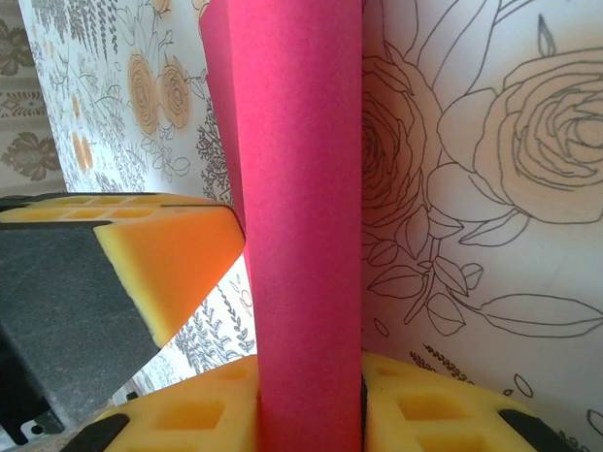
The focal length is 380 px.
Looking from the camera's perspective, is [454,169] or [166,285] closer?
[454,169]

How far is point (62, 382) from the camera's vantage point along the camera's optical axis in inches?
3.81

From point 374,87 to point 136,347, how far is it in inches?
3.40

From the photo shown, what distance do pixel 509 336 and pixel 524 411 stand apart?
0.014m

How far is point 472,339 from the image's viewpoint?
3.05 inches

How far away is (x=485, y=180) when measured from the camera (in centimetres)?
6.7

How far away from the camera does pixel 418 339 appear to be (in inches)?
3.52

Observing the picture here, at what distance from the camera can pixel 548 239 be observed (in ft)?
0.202

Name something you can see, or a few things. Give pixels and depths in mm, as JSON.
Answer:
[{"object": "paper", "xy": [298, 186], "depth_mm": 59}]

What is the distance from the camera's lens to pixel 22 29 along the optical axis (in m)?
0.493

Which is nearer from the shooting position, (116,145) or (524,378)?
(524,378)

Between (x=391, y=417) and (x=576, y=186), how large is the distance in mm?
46

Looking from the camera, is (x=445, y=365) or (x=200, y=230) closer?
(x=445, y=365)

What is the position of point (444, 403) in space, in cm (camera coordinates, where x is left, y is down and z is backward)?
(-2.6, 3.3, -6.9)

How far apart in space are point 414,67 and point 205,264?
0.073 metres

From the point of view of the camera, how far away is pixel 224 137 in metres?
0.130

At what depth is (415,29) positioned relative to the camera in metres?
0.070

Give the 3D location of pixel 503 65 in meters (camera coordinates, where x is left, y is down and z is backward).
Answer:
(-0.033, -0.026, -0.060)
